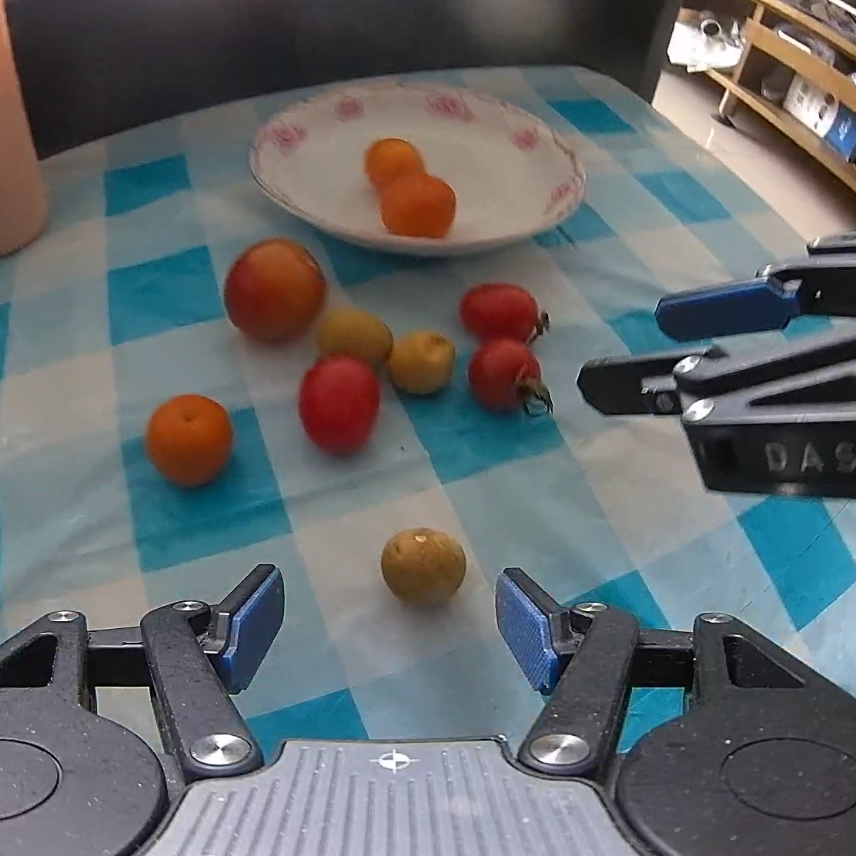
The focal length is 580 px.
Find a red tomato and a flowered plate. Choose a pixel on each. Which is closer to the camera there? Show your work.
Red tomato: pixel (337, 404), depth ≈ 19.9 cm
Flowered plate: pixel (512, 172), depth ≈ 30.7 cm
Depths: 19.9 < 30.7
Closer: red tomato
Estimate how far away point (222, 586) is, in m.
0.181
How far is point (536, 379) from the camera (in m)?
0.210
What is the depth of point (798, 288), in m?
0.143
